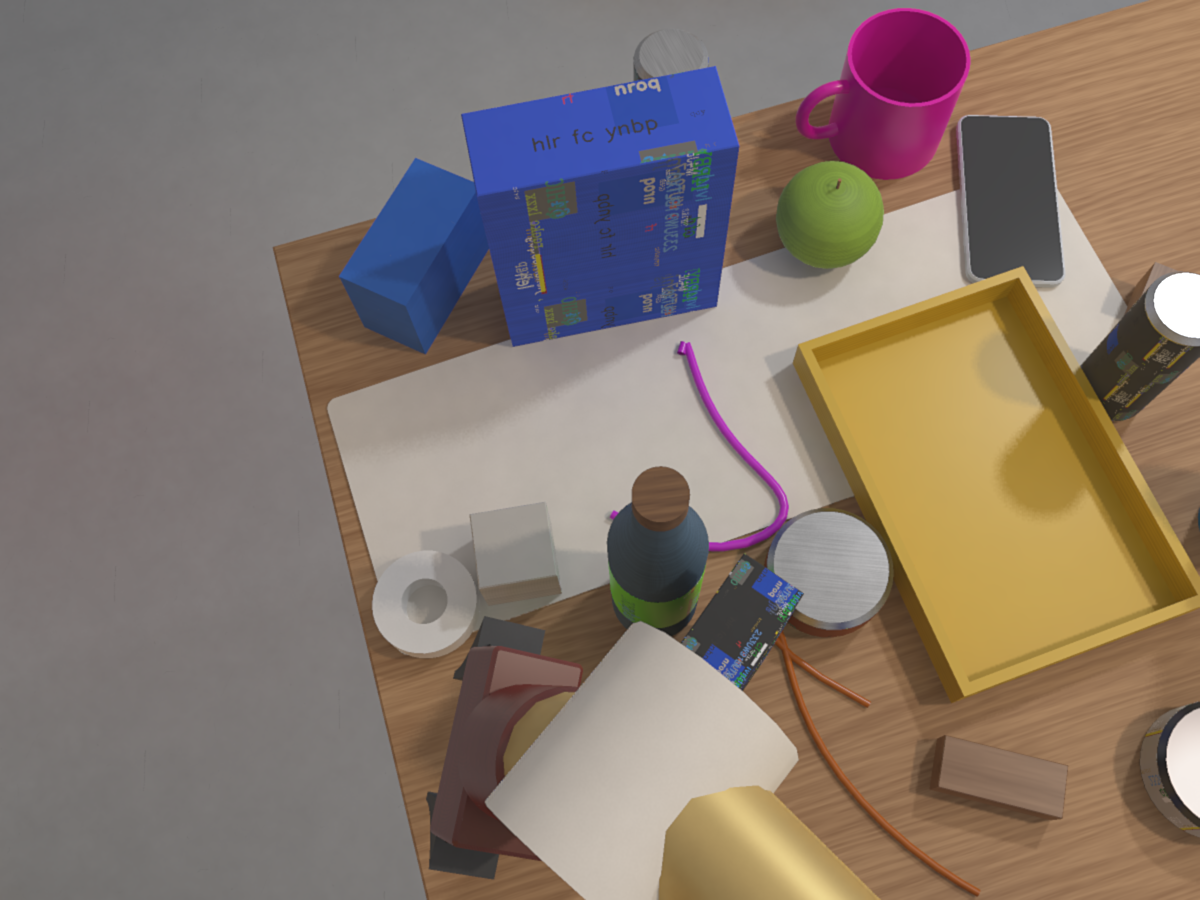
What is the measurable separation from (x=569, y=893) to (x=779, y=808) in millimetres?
413

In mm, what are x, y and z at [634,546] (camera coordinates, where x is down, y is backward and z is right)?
(53, -623, 19)

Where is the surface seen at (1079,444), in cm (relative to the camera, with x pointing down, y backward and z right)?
(-0.4, -81.4, 34.7)

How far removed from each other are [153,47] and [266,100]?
0.829 feet

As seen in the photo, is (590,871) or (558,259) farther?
(558,259)

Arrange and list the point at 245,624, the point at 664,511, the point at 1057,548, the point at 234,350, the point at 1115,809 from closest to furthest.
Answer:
the point at 664,511 < the point at 1115,809 < the point at 1057,548 < the point at 245,624 < the point at 234,350

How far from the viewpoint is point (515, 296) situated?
0.787 m

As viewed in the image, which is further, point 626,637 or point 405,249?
point 405,249

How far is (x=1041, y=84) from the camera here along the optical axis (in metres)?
0.931

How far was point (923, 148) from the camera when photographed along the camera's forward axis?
34.34 inches

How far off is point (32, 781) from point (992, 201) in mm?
1484

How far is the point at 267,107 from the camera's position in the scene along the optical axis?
1995mm

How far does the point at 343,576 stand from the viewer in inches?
66.51

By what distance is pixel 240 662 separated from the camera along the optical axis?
5.409 feet

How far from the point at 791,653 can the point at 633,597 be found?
155 millimetres

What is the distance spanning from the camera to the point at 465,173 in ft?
6.342

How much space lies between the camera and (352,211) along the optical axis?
191.3 cm
